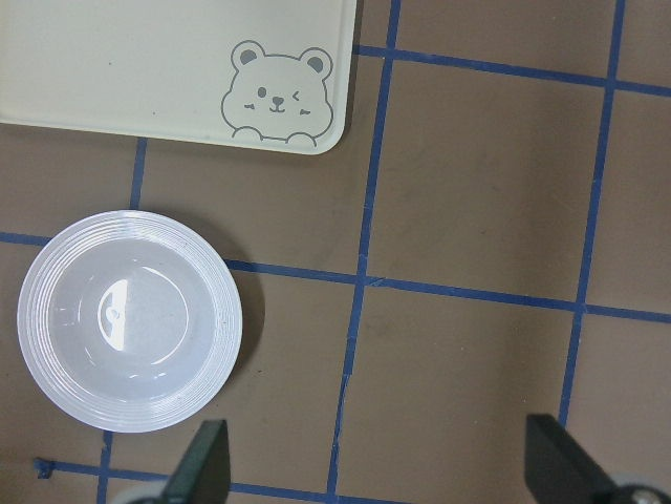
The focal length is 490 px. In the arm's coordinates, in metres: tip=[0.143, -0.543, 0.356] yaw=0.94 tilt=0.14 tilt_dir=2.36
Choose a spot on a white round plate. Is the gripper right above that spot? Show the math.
White round plate: at (129, 317)
Going straight down, the gripper lands at: (344, 314)
Offset right in the image ≈ -0.223 m
Offset up in the image ≈ 0.003 m
Image right, in the arm's axes = (cos(yaw), sin(yaw)) = (cos(0.94), sin(0.94)) = (0.590, 0.808)
Image up, in the arm's axes = (-sin(yaw), cos(yaw)) = (-0.808, 0.590)
Move = offset right × image right + offset up × image up = -0.223 × (0.590, 0.808) + 0.003 × (-0.808, 0.590) = (-0.134, -0.178) m
Target = tip + move = (0.143, -0.543) + (-0.134, -0.178) = (0.009, -0.721) m
Distance to move = √((-0.134)² + (-0.178)²) = 0.223 m
Lined up (within 0.02 m)? 0.223 ≥ 0.02, so no
